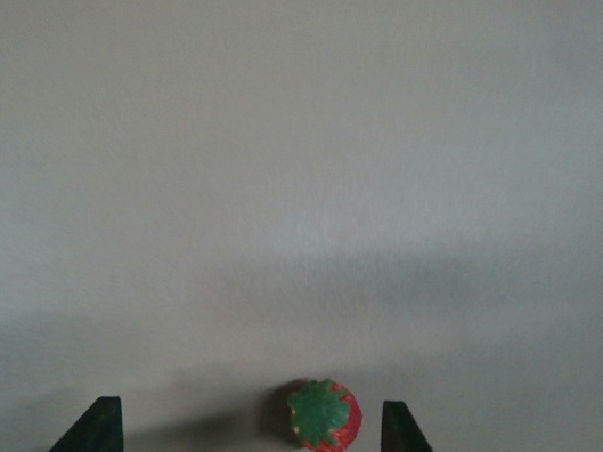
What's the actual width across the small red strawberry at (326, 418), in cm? Around 3.0 cm across.
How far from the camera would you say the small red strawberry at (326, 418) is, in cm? 18.1 cm, roughly.
